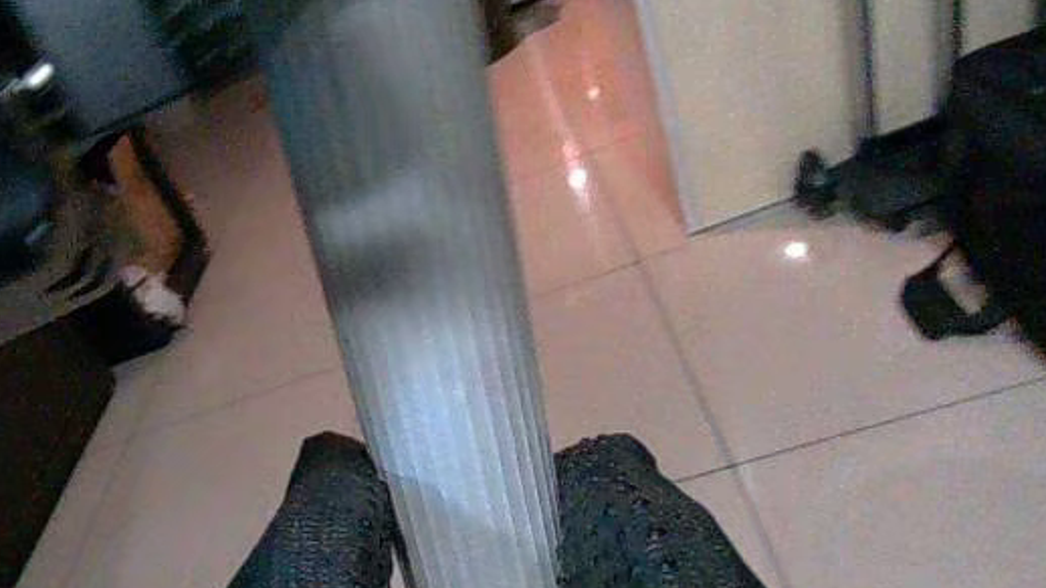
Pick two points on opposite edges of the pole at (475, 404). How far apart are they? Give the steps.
Real span ≈ 2.0 cm
Edges: (359, 424), (540, 394)
Span in pixels = √((540 - 359)² + (424 - 394)²) = 183 px
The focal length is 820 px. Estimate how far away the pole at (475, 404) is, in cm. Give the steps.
Depth = focal length × real span / span in pixels = 820 × 2.0 / 183 = 9.0 cm
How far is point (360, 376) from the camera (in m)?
0.09
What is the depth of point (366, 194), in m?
0.07
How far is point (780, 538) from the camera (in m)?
0.83
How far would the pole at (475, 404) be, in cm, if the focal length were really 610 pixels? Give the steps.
Depth = focal length × real span / span in pixels = 610 × 2.0 / 183 = 6.7 cm
